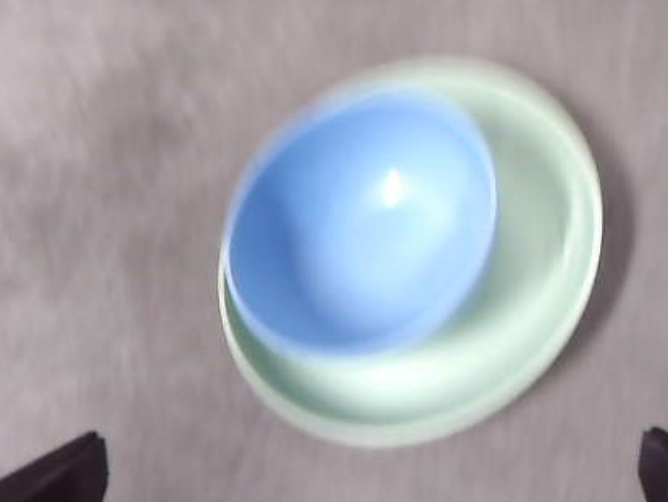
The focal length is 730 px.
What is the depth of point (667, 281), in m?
0.324
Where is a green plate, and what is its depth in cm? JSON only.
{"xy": [421, 393], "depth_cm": 34.9}
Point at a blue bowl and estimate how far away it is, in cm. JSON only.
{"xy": [362, 225], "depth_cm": 39.6}
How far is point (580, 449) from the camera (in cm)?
31.3
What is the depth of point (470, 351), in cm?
34.7
